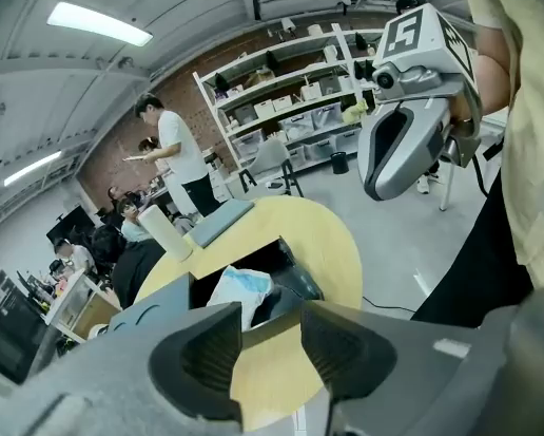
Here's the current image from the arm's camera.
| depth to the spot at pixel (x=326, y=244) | 11 in. |
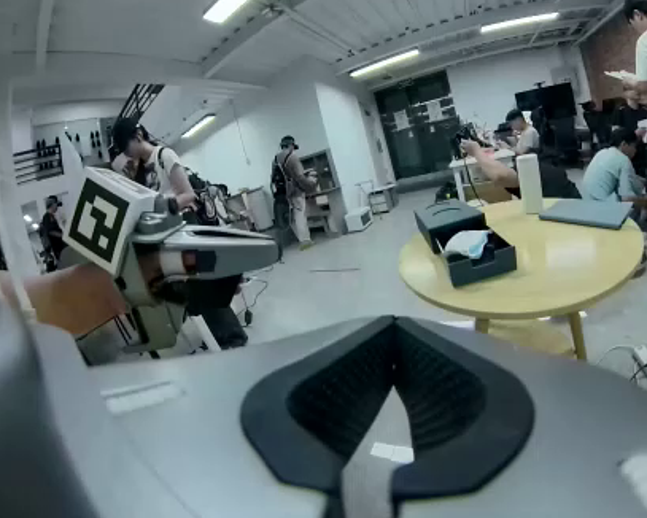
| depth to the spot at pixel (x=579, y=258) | 11 in. |
